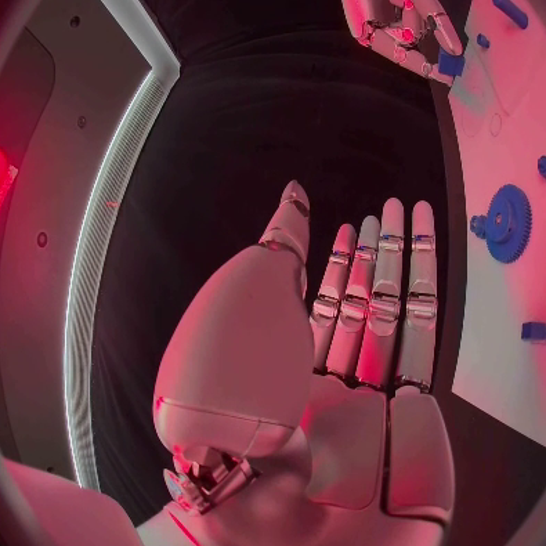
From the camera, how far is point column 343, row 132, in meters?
0.578 m from the camera.
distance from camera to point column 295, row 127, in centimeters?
About 63.7 cm.
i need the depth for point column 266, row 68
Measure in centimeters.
I'd estimate 76.0 cm.
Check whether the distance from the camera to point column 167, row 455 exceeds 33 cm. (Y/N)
Y
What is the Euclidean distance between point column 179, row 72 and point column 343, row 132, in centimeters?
135.1 cm
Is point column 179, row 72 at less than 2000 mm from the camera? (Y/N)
Y
